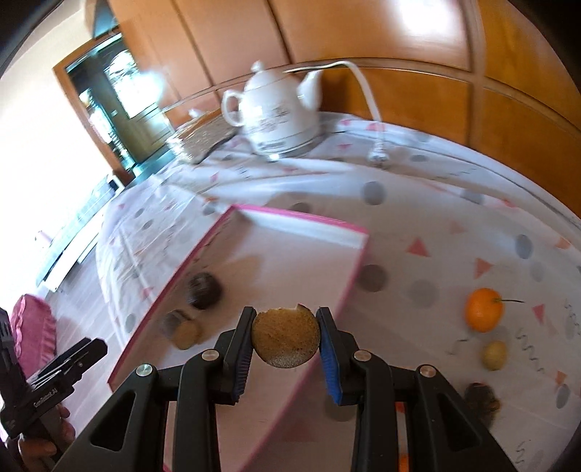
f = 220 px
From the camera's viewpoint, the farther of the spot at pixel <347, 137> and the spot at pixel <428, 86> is the spot at pixel <347, 137>.
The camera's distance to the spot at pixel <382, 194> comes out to 258 mm.
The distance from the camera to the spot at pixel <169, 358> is 211 mm.
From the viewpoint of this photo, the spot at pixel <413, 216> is 238 mm away.
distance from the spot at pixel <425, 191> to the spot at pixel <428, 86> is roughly 208 mm
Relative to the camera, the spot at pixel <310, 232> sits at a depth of 255 mm.
